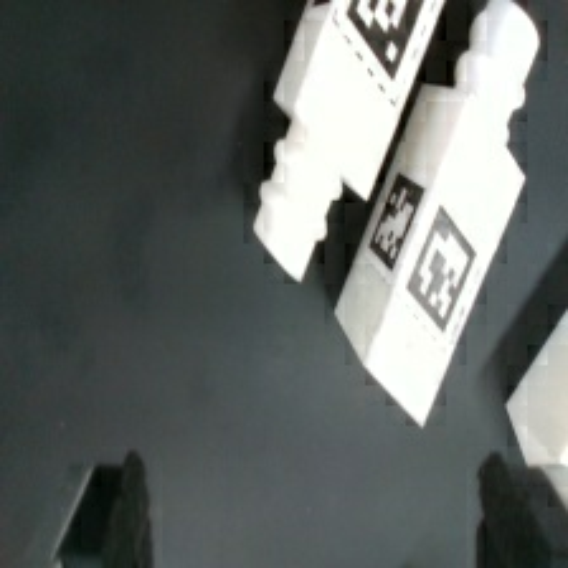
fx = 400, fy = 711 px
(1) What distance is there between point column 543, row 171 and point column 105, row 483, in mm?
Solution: 190 mm
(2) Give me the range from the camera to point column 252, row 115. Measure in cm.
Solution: 14.6 cm
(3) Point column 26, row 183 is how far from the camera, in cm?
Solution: 13.2 cm
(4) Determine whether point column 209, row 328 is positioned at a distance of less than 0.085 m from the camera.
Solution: no
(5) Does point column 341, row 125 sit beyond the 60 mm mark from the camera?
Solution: yes
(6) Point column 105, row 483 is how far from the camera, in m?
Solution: 0.074 m
